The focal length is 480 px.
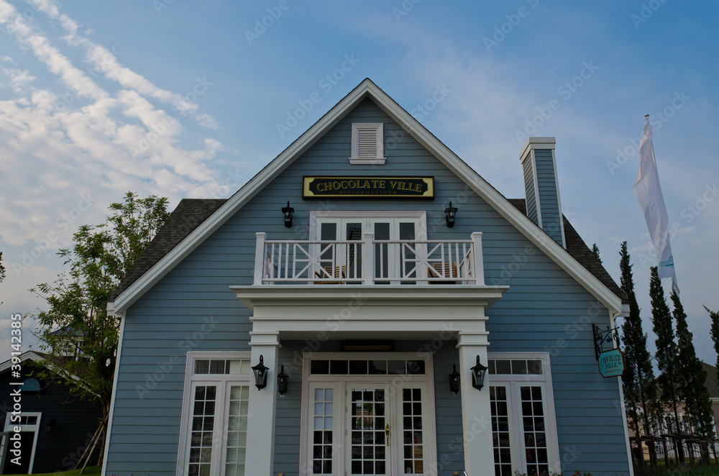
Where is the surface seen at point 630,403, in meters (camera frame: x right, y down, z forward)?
(10.26, 6.23, 18.12)

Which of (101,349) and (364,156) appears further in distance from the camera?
(101,349)

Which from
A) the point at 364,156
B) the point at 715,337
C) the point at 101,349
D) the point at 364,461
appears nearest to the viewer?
the point at 364,461

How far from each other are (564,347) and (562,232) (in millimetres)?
2673

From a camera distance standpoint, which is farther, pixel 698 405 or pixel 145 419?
pixel 698 405

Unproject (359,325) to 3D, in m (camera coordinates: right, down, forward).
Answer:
(0.01, 1.40, 7.71)

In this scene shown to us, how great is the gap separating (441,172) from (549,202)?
2593mm

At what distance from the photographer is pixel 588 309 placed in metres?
9.30

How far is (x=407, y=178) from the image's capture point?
1016 centimetres

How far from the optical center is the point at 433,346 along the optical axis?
9211 millimetres

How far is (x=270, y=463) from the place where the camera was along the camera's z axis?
270 inches

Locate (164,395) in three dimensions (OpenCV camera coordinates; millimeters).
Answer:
(-3618, 2925, 8891)

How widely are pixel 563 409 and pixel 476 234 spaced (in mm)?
3811

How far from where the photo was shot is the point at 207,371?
9125mm

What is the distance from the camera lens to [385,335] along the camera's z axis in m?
8.27

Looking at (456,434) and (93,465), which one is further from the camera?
(93,465)

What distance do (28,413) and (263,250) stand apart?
47.6 feet

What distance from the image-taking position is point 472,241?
8008mm

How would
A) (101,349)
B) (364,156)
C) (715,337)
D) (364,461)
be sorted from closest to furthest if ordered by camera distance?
(364,461), (364,156), (101,349), (715,337)

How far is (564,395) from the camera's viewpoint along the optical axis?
29.2 feet

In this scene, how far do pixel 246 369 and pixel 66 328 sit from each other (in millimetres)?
9309

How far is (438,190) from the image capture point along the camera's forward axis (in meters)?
10.2

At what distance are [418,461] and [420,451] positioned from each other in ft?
0.56
